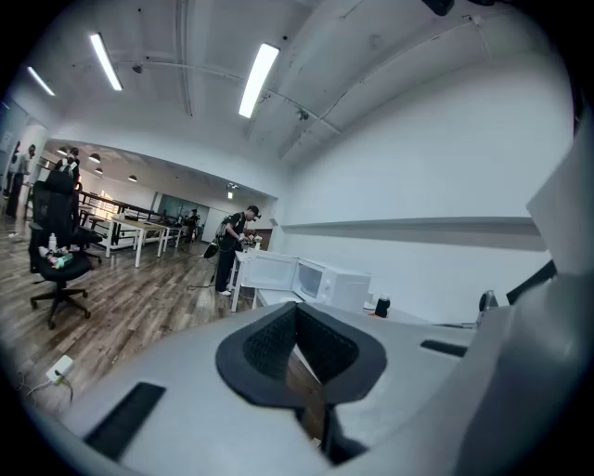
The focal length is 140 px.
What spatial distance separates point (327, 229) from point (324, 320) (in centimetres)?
203.6

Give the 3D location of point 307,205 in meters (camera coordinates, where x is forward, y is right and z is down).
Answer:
(2.431, 0.193, -0.534)

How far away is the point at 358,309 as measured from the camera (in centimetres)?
71.1

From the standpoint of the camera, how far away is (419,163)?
92.2 centimetres

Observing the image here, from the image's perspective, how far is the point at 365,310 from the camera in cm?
83.4

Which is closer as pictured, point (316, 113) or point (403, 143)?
point (403, 143)

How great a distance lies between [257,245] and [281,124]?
2425 mm

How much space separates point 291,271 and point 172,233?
16.477 feet

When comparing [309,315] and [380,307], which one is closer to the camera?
[309,315]

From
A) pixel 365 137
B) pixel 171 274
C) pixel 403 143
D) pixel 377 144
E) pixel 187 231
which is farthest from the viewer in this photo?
pixel 187 231

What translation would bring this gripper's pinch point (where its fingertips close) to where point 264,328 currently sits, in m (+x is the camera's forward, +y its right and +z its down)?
(-0.037, -0.027, 0.001)

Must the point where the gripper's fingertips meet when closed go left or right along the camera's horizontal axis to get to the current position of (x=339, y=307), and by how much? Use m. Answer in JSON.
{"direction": "right", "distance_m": 0.201}

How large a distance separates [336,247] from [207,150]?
3.222 meters

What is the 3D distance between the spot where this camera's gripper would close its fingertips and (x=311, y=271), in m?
1.008

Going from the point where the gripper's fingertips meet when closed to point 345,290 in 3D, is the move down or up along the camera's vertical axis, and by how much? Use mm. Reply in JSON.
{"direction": "down", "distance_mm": 215}

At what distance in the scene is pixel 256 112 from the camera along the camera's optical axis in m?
2.027

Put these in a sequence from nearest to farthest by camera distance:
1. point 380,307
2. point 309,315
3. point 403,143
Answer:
point 309,315
point 380,307
point 403,143

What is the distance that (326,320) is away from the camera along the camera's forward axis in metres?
0.080

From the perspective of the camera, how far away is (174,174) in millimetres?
3653

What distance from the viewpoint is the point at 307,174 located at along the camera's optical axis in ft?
8.933

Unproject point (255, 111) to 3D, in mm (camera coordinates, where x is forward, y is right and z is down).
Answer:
(2011, -748, -2290)

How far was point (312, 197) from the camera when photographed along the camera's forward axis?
236.7cm

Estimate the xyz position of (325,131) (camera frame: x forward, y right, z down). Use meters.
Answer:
(2.151, 0.513, -1.876)

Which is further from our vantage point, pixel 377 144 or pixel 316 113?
pixel 316 113

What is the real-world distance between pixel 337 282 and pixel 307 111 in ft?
7.616

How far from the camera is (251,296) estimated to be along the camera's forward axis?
231.5cm

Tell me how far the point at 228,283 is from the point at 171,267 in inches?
55.07
